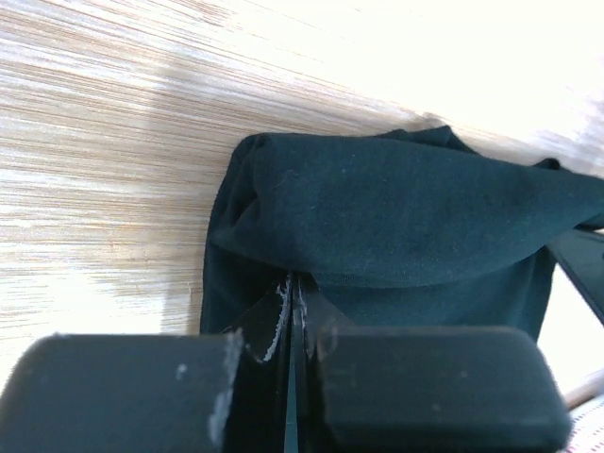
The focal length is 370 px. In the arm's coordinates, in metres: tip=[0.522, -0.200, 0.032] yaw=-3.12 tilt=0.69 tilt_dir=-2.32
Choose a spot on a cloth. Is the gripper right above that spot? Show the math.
Cloth: pixel (416, 230)
Where the gripper would land: (280, 261)
Offset right in the picture ~ 0.044 m
Offset up in the picture ~ 0.016 m
Picture right, in the arm's axes = (cos(yaw), sin(yaw)) = (cos(-3.12), sin(-3.12)) = (-1.000, -0.022)
Picture up, in the arm's axes = (-sin(yaw), cos(yaw)) = (0.022, -1.000)
Move = offset right * picture right + offset up * picture up = 0.044 * (-1.000, -0.022) + 0.016 * (0.022, -1.000) = (-0.044, -0.017) m
New position = tip + move = (0.522, -0.200) + (-0.044, -0.017) = (0.478, -0.217) m
Length of the move = sqrt((-0.044)**2 + (-0.017)**2) = 0.047 m
Lined up (within 0.02 m)? 0.047 >= 0.02, so no
